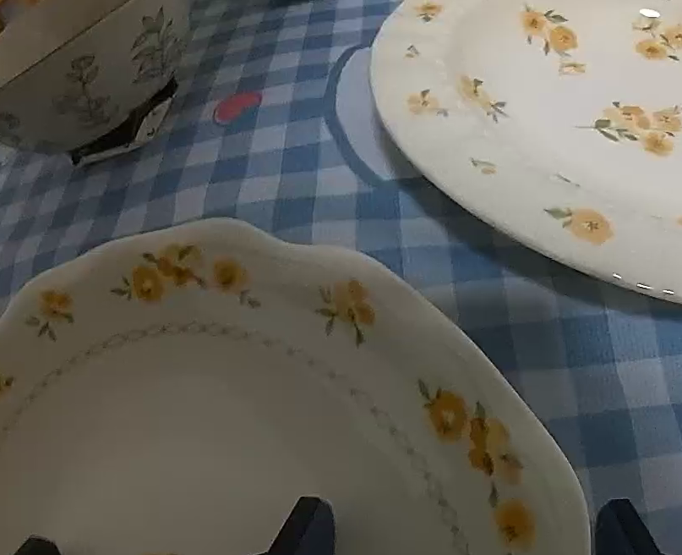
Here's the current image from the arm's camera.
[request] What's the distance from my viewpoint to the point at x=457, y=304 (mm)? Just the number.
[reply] 149
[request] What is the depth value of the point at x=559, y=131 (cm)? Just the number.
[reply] 17.2
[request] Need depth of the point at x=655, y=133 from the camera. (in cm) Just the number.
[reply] 16.8
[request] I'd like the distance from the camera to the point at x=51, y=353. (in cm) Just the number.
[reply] 14.5
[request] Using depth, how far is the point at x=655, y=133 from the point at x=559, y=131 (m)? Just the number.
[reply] 0.040
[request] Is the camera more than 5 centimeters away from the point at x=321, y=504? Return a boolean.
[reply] true
